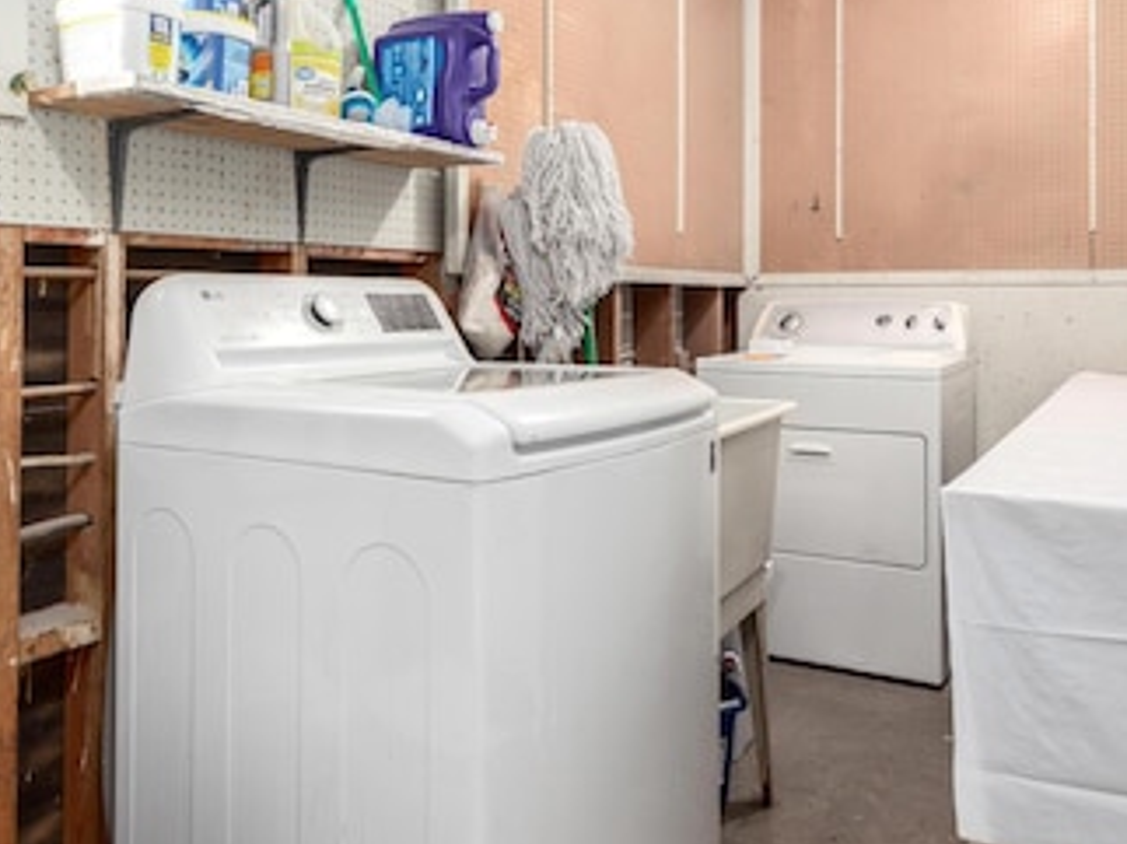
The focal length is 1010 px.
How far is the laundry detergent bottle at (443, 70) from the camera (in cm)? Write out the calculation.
Edge pixels: (455, 10), (455, 144)
True size ~ 27.3 cm
Size in pixels = 144 - 10 = 134 px
Distance from the camera = focal length * true size / size in pixels = 1010 * 27.3 / 134 = 205.8 cm
